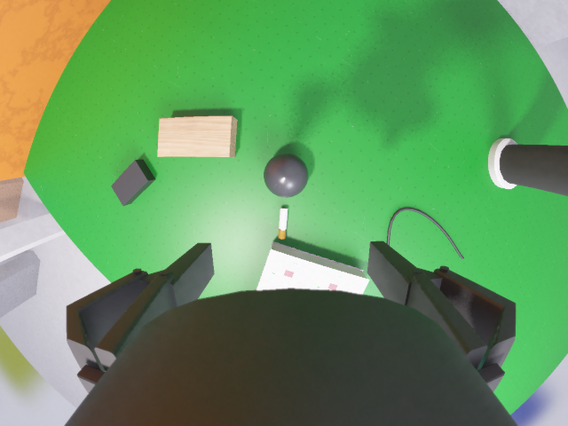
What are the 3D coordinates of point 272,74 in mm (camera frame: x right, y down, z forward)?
(-17, -194, 311)

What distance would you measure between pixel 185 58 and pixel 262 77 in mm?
129

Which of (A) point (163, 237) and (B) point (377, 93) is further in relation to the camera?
(A) point (163, 237)

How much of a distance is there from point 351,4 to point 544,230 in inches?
24.00

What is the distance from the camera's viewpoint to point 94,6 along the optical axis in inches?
10.01

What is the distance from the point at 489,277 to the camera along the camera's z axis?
0.365m

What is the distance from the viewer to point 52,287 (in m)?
1.428

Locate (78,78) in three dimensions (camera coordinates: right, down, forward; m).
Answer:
(-0.393, -0.257, 0.310)

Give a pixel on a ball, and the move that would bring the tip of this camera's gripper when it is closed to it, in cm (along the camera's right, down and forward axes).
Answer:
(286, 175), offset (-0.2, -7.2, 13.2)

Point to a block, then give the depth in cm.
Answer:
(197, 136), 30.0 cm

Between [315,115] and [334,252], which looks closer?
[315,115]

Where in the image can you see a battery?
(282, 223)

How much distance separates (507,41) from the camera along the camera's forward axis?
264 millimetres

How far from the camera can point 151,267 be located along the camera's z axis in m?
0.378

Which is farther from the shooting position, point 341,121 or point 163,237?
point 163,237

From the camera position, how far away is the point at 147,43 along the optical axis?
29.9 centimetres

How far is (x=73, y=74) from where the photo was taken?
308mm

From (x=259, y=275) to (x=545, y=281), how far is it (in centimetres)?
71.7

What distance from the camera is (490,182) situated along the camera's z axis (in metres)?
0.328

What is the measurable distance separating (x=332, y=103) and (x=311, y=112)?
3.2 centimetres
